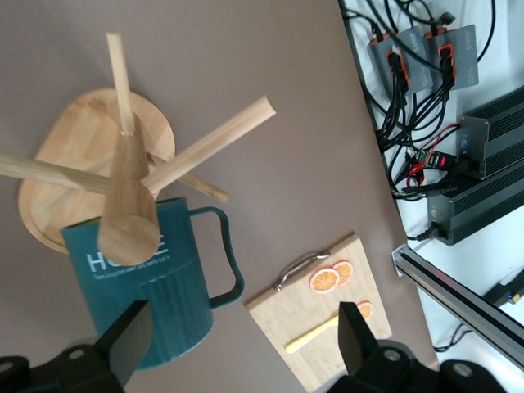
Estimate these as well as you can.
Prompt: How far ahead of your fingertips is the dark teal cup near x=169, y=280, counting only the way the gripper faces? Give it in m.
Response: 0.031m

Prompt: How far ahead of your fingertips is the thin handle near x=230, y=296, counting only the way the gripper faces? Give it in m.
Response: 0.127m

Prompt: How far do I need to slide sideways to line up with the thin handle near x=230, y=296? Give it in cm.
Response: left 2.1cm

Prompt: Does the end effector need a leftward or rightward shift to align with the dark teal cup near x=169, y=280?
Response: left

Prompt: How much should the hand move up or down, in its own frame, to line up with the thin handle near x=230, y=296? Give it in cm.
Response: down 3.9cm

